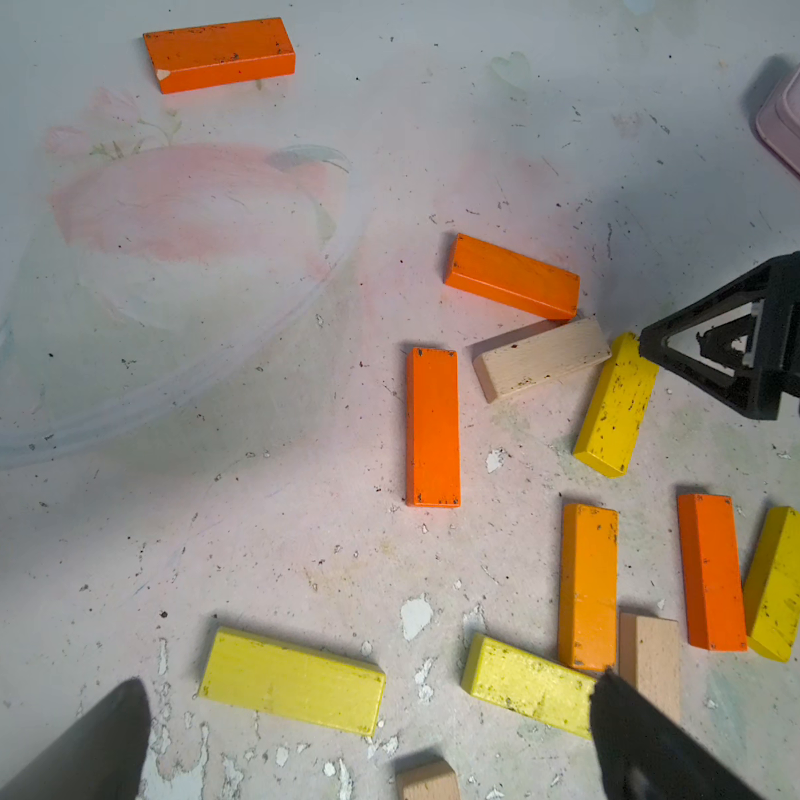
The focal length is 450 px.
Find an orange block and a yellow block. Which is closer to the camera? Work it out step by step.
Orange block: at (497, 274), depth ≈ 28.6 cm
Yellow block: at (269, 675), depth ≈ 22.3 cm
Compare the depths: 22.3 < 28.6
Closer: yellow block
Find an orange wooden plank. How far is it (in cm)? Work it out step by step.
Location: (430, 366)
Opposite edges: (433, 349), (433, 506)
Apparent size = 506 − 349 = 157 px
True size ≈ 8.7 cm
Depth = focal length × true size / apparent size = 450 × 8.7 / 157 = 24.9 cm
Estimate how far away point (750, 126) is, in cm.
37.6
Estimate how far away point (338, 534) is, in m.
0.254
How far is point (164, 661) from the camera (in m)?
0.228
